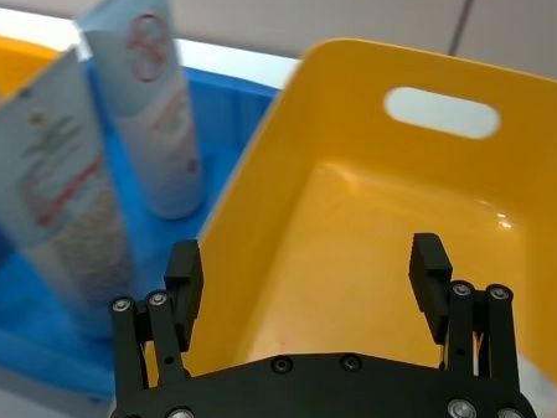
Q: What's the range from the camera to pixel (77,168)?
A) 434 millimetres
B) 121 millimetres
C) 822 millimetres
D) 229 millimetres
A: D
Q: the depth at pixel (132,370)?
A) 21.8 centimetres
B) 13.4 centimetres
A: B
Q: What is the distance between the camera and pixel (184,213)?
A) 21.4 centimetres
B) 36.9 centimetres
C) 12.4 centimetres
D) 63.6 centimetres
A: B
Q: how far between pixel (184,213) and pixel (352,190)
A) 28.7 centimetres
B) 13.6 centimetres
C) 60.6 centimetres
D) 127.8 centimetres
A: B
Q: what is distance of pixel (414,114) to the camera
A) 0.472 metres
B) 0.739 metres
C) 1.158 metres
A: A
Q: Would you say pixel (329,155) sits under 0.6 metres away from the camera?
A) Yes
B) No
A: A
